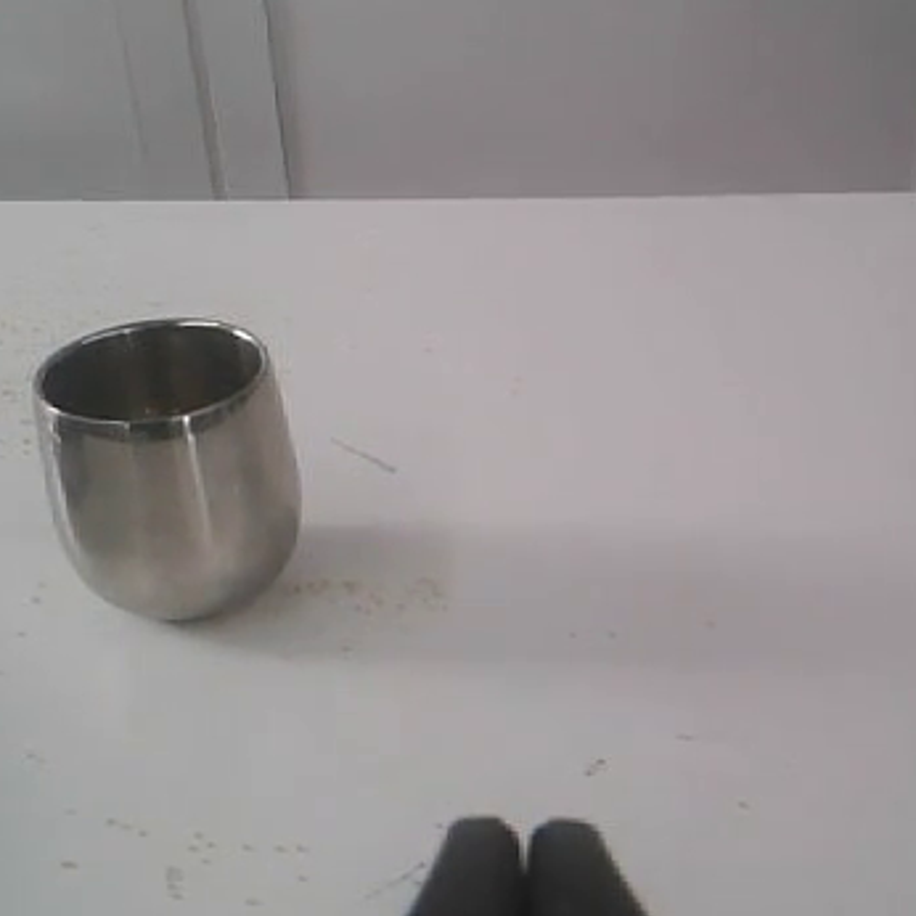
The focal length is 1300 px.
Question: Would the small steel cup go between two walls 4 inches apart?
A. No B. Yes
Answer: B

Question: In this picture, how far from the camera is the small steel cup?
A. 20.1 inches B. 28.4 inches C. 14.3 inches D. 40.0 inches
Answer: C

